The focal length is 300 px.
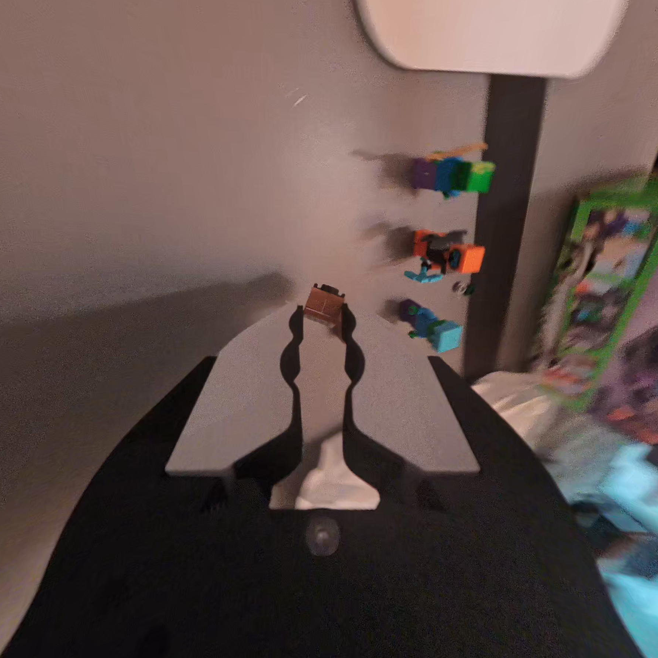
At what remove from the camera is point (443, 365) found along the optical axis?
0.092m

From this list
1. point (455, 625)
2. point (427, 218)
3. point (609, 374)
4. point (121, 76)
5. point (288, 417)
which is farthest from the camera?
point (609, 374)

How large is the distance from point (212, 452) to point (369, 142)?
5.97 inches

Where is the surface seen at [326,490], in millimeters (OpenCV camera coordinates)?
(-3, 114, 213)

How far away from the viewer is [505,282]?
244mm

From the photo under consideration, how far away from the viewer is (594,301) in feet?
0.799

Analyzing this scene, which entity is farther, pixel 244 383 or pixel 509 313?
pixel 509 313

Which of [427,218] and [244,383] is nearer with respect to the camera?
[244,383]

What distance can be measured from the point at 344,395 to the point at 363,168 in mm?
151

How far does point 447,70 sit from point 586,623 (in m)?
0.196

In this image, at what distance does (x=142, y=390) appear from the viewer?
0.510 feet

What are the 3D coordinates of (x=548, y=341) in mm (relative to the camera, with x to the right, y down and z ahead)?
(206, 11, 287)

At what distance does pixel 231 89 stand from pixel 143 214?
0.199 ft

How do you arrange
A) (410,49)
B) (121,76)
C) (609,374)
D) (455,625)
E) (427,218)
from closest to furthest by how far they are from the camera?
(455,625) < (121,76) < (410,49) < (427,218) < (609,374)

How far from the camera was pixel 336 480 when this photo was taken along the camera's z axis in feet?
0.693

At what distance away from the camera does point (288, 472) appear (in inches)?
3.01

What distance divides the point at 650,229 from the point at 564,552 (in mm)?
249

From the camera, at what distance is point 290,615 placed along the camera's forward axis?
0.042m

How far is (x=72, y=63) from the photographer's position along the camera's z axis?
9.4cm

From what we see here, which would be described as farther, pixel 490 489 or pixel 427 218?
pixel 427 218

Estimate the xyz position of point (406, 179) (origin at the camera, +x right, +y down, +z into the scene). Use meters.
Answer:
(0.042, -0.083, 0.164)

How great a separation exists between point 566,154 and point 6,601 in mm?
464

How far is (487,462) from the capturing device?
6.6 cm
